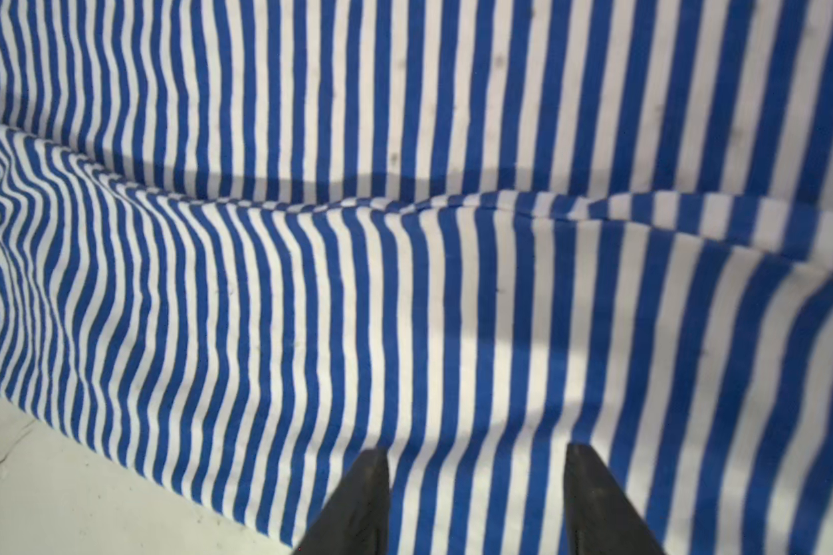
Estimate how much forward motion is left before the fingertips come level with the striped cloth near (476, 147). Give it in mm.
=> 51
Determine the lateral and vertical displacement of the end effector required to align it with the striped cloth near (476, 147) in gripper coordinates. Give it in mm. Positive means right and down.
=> [3, -49]
